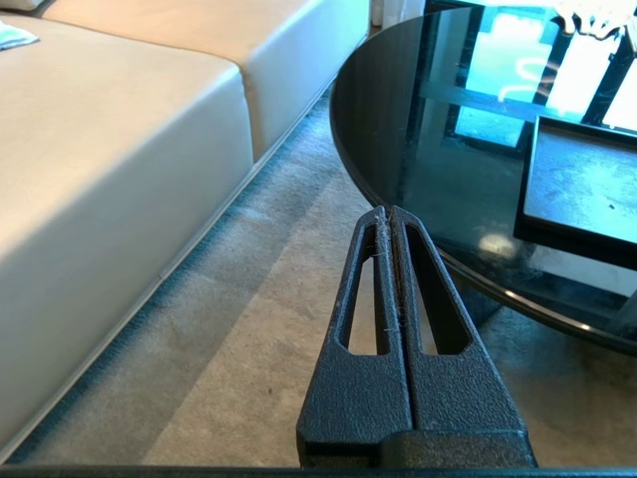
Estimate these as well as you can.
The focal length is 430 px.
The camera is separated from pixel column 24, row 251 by 22 in.
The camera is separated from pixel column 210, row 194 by 37 in.
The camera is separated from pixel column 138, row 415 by 32 in.
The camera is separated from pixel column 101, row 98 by 30 in.
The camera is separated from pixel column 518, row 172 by 23 in.
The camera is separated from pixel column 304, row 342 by 36 in.
